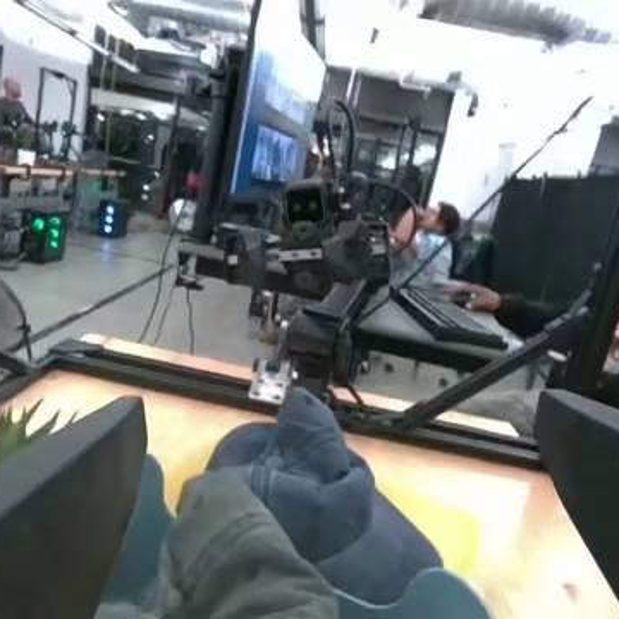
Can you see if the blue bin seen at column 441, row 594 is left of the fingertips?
no
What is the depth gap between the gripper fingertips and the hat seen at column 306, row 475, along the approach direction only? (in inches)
10.8
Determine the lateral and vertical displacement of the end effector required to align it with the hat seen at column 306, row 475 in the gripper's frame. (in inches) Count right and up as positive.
0.3, -8.4
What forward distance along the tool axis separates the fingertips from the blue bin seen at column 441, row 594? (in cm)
15.0
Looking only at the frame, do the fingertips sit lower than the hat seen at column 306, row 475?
no
